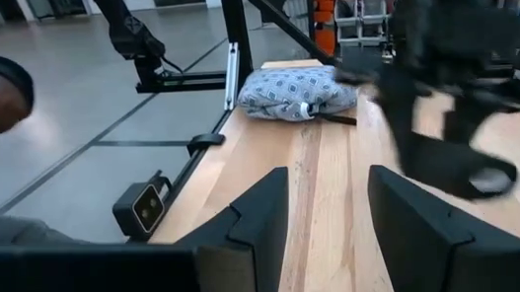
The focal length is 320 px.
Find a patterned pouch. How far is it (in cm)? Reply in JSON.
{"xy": [291, 94], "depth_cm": 56.1}
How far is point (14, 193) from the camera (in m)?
1.92
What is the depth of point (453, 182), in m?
0.21
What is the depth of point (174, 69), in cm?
80.6
